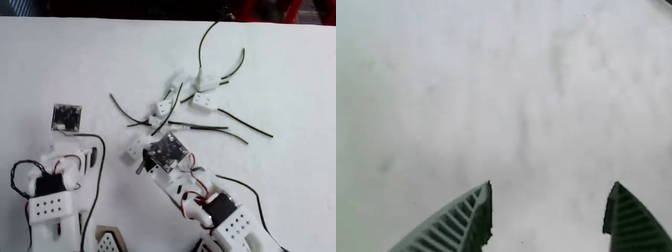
How far away from the viewer does the white table at <422, 64> sit?
8 in
How far away from the viewer does the point at <593, 42> sit?
7 in
How far away from the viewer does the point at <640, 138> sit?
6 in
How far away from the viewer does the point at <528, 70> sit?
7 in
